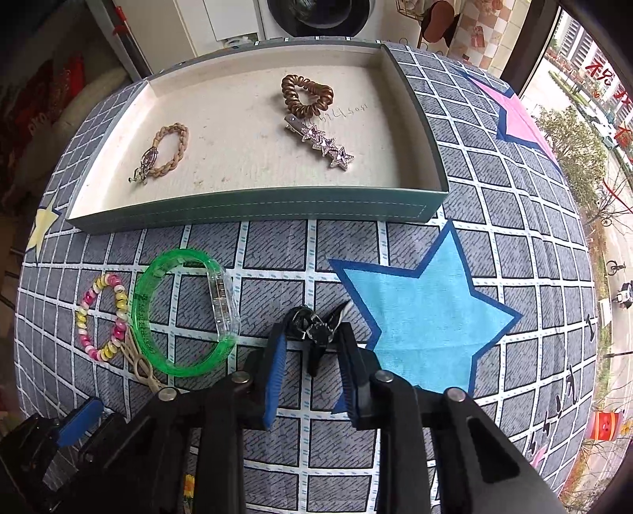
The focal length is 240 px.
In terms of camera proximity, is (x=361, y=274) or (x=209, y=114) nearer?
(x=361, y=274)

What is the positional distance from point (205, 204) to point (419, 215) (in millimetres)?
126

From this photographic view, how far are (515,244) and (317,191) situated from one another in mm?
155

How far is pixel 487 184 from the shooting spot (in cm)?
15.1

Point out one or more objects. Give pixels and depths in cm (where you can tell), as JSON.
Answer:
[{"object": "braided tie", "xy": [173, 146]}, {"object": "star clip", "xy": [325, 144], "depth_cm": 15.1}, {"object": "washing machine", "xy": [320, 15]}, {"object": "green bangle", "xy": [141, 316]}, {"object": "beige clip", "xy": [141, 365], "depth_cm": 12.6}, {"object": "black hair clip", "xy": [311, 328], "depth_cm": 12.2}]

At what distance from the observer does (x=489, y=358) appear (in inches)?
4.61

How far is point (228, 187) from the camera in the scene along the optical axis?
0.510 feet

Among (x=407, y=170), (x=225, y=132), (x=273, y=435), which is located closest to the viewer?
(x=273, y=435)

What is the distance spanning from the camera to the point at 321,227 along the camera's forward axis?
0.15 metres

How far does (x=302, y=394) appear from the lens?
0.396 ft

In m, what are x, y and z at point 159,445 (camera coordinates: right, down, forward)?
(-0.042, 0.049, 0.045)

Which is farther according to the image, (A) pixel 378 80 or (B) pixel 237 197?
(A) pixel 378 80

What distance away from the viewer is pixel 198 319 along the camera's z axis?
0.14 metres

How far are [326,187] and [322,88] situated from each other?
0.12 meters

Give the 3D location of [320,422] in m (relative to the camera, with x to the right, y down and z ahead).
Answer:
(0.006, 0.084, 0.116)

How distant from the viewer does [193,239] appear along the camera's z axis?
0.15 metres

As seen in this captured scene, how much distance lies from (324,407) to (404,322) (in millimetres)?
65

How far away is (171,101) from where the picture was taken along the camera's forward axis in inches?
7.97
